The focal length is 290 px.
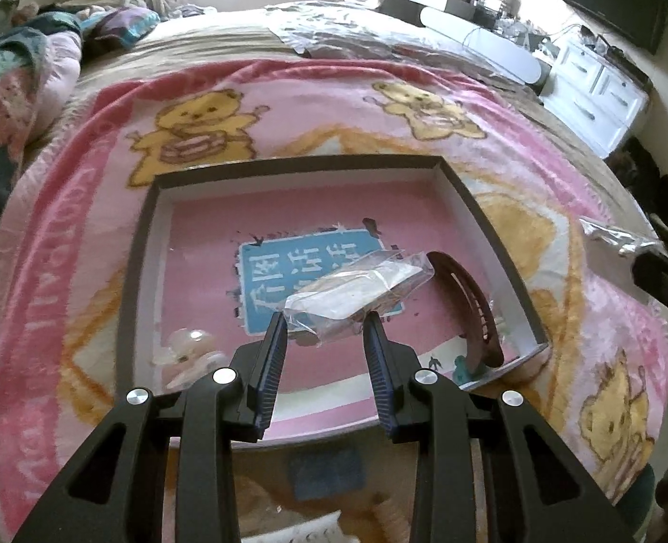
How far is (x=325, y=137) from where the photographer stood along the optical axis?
13.53 inches

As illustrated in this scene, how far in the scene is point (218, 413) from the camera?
0.065 meters

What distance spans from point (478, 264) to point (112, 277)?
1.115 feet

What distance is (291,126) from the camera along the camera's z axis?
1.149ft

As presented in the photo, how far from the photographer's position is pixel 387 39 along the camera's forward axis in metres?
0.681

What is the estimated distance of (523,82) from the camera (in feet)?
3.710

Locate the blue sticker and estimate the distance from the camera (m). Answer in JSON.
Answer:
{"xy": [277, 277], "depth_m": 0.227}

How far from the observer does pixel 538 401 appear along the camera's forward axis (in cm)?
19.3

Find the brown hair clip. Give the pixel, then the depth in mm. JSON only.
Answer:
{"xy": [472, 305], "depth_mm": 208}

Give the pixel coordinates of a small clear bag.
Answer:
(356, 292)

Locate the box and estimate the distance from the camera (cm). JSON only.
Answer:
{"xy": [481, 215], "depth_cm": 25.3}

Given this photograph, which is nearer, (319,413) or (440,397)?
(440,397)

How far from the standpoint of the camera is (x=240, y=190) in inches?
10.44

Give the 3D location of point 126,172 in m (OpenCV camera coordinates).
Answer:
(-0.250, -0.115, 0.273)

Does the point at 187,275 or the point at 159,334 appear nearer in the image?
the point at 159,334

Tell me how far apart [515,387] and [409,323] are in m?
0.116

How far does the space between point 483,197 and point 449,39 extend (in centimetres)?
193.8

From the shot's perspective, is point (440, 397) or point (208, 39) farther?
point (208, 39)

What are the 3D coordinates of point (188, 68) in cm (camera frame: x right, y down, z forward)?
(-26.0, -36.1, 38.4)

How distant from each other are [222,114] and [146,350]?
0.333 m

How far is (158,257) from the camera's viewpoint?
0.715ft
